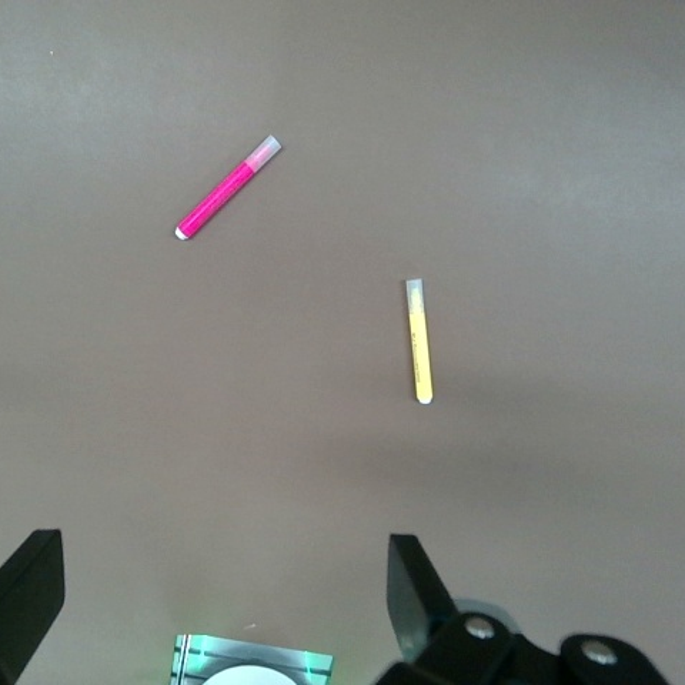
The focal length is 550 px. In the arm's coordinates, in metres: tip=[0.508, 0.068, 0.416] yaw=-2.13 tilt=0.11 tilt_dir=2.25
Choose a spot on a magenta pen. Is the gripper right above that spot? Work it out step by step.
Magenta pen: at (269, 149)
Going straight down, the gripper lands at: (267, 314)
Gap right in the image ≈ 0.004 m
Gap up in the image ≈ 0.164 m
Image right, in the arm's axes = (cos(yaw), sin(yaw)) = (cos(-2.13), sin(-2.13)) = (-0.531, -0.848)
Image up, in the arm's axes = (-sin(yaw), cos(yaw)) = (0.848, -0.531)
Move = gap right × image right + gap up × image up = 0.004 × (-0.531, -0.848) + 0.164 × (0.848, -0.531) = (0.137, -0.090) m
New position = tip + move = (0.508, 0.068) + (0.137, -0.090) = (0.645, -0.022) m
Distance to move = √(0.137² + (-0.090)²) = 0.164 m
Lined up (within 0.02 m)? 0.164 ≥ 0.02, so no
